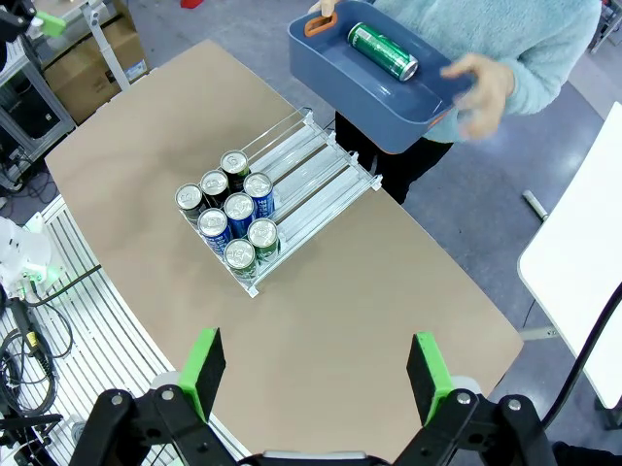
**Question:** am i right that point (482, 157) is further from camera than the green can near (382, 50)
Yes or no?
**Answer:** yes

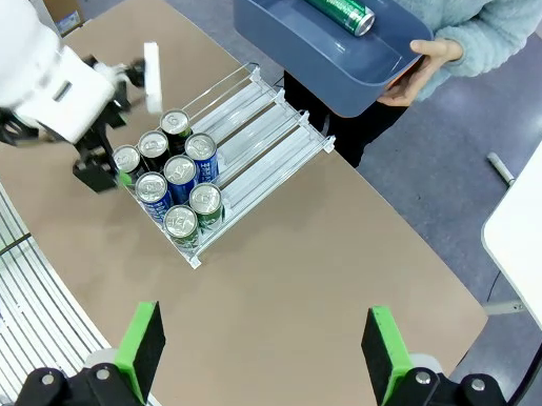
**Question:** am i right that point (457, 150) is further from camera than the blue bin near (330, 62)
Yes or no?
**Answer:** yes

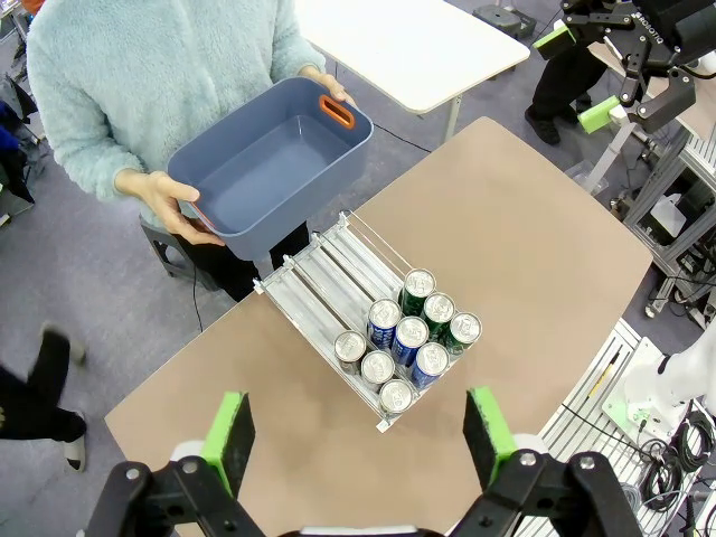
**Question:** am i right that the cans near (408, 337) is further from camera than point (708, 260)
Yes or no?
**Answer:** no

